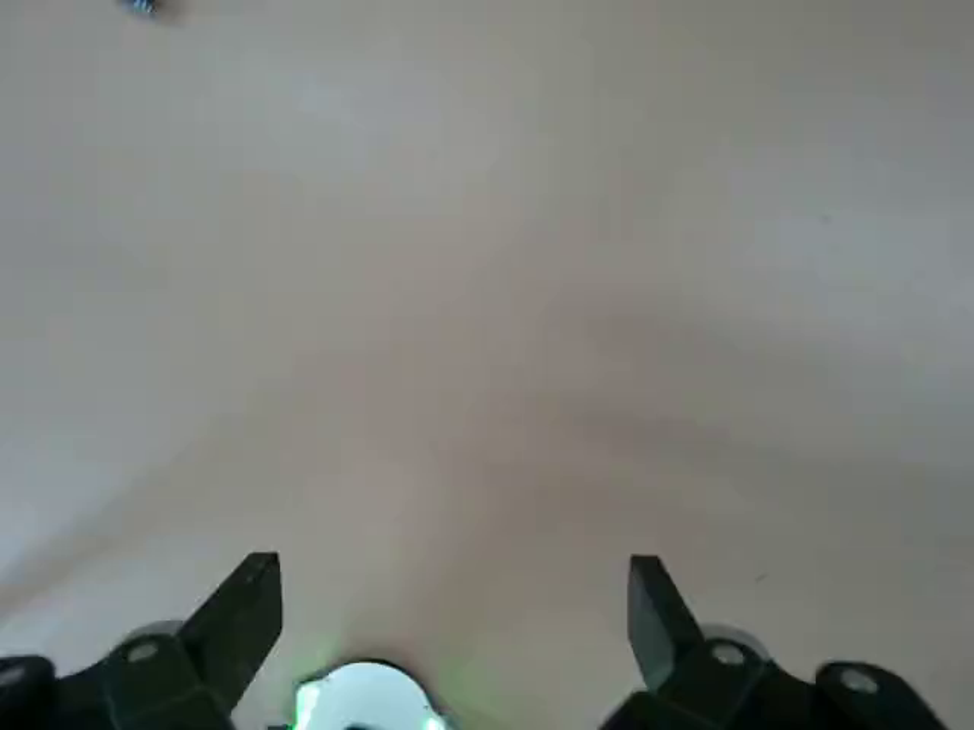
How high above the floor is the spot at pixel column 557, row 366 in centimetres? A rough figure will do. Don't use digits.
zero centimetres
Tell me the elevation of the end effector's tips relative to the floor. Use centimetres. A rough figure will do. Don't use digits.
forty-six centimetres
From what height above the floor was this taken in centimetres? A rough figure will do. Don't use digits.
fifty-nine centimetres
